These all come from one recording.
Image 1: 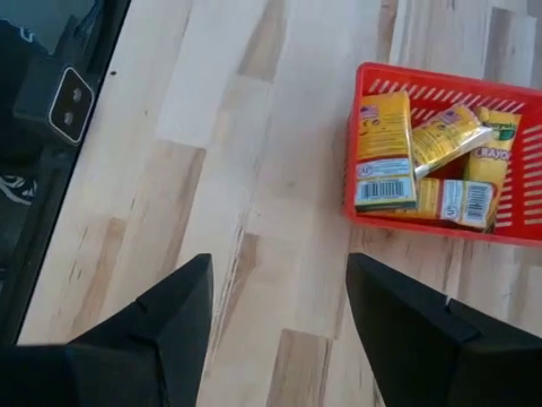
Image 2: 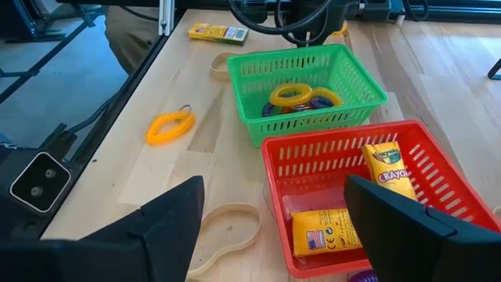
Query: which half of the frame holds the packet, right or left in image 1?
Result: right
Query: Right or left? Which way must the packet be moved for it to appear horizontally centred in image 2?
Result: left
